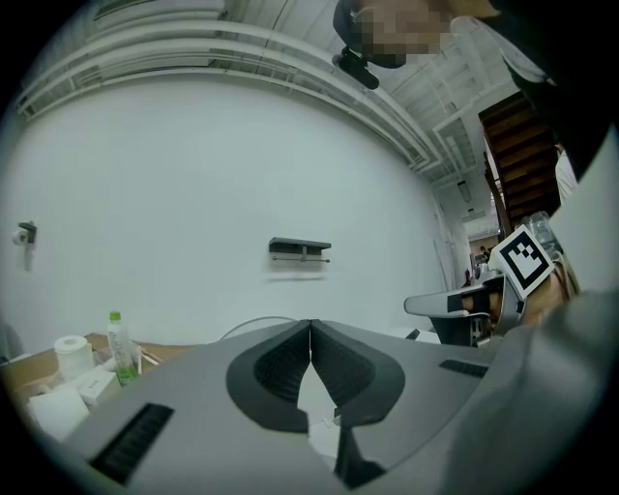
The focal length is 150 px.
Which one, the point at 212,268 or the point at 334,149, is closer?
the point at 212,268

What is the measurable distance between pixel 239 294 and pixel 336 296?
1.599 ft

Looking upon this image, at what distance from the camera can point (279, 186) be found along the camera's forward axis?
2.432ft

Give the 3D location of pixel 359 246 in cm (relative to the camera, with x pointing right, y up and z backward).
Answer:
(33.5, 1.9, -92.1)

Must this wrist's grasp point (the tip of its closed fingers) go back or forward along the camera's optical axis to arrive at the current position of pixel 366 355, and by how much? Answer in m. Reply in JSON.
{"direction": "back", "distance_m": 0.055}

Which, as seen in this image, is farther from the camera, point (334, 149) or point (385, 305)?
point (334, 149)

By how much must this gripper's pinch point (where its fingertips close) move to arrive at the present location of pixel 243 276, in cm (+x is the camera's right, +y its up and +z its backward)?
(-27.8, -6.0, -46.6)

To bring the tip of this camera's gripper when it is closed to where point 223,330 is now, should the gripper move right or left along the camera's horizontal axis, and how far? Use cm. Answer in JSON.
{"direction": "left", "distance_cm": 34.3}

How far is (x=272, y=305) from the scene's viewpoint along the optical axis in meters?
0.605

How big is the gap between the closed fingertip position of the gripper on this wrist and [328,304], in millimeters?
673

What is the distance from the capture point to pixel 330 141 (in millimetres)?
1048

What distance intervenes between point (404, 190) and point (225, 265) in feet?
6.406

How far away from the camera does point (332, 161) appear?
98.9 centimetres

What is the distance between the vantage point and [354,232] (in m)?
0.927

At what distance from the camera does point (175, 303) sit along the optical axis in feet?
1.414

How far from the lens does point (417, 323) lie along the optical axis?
1.122m

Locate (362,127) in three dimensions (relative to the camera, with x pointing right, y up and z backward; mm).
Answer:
(679, 1529, -1452)

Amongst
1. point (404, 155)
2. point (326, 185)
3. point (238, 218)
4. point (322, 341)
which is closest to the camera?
point (322, 341)

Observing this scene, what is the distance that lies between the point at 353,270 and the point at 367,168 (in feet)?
3.217

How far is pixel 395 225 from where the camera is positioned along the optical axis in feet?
3.945

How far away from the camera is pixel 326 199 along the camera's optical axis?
87.2 cm

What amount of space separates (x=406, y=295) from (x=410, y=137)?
1.938 m

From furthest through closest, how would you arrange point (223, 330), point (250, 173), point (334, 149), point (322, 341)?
point (334, 149) → point (250, 173) → point (223, 330) → point (322, 341)

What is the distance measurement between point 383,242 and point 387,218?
0.857 ft

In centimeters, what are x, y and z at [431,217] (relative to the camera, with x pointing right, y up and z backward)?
(195.4, 50.6, -187.3)

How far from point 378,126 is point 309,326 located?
6.815ft

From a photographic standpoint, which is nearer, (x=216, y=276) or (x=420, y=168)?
(x=216, y=276)
